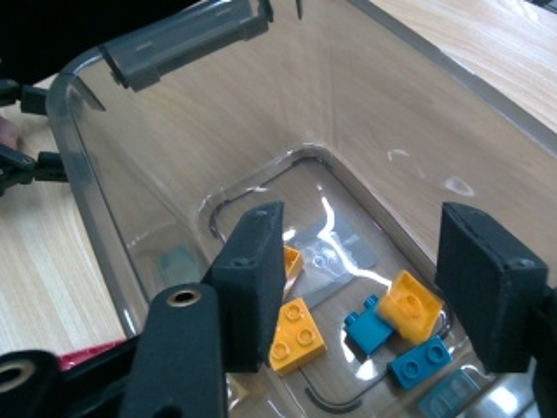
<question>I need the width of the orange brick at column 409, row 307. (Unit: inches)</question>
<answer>1.2 in</answer>
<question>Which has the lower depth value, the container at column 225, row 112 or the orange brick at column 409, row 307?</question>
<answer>The orange brick</answer>
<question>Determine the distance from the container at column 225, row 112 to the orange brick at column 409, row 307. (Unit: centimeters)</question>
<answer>17.7 cm</answer>
